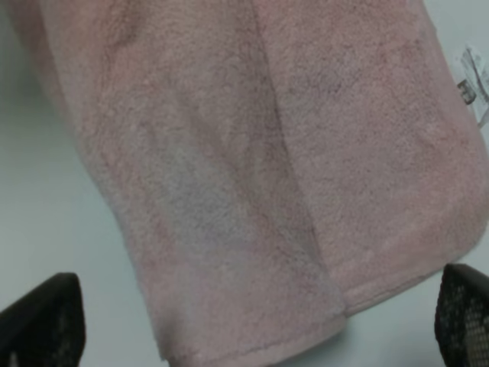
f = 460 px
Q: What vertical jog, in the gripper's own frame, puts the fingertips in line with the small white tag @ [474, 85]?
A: Up 1.4 inches
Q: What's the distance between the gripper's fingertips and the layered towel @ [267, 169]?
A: 3.4 inches
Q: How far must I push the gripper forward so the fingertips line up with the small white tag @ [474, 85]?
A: 4.4 inches
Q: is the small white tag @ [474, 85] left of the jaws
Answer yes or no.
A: No
